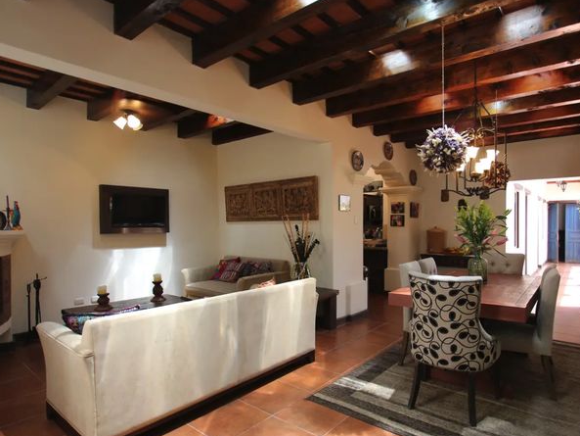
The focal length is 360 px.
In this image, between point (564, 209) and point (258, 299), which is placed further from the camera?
point (564, 209)

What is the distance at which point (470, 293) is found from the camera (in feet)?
7.34

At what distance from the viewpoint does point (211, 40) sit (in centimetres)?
299

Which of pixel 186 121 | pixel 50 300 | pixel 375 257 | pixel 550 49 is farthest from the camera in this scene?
pixel 375 257

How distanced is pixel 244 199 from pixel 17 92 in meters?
3.08

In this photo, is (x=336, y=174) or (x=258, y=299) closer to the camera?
(x=258, y=299)

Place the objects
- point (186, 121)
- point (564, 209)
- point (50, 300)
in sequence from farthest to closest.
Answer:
point (564, 209) → point (186, 121) → point (50, 300)

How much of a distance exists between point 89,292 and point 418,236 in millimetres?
5394

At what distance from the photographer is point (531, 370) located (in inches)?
123

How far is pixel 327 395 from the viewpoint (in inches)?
111

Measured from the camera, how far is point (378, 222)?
8.62m

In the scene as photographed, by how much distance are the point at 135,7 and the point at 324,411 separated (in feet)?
10.1

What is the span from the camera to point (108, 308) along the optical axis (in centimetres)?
370

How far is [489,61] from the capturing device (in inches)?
129

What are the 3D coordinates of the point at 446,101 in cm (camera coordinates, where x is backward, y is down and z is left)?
(-421, -138, -186)

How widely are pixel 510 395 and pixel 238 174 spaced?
15.7ft

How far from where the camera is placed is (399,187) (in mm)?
6443

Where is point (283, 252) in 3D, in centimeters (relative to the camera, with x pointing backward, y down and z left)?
(-543, 52, 9)

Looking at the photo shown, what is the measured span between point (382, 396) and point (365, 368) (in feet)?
1.72

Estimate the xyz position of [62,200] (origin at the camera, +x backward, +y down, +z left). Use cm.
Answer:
(-469, -21, 282)

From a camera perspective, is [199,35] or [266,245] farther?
[266,245]

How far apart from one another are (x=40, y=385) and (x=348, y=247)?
360 cm

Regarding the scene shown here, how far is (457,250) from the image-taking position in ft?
20.1
